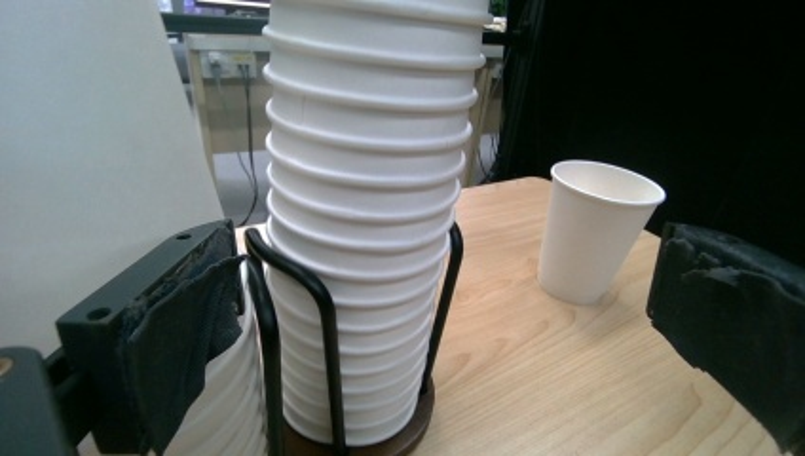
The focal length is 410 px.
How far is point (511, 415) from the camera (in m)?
0.265
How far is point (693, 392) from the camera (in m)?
0.294
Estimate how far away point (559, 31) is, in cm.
135.2
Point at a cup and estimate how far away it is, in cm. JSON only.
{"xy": [610, 187], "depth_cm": 37.5}
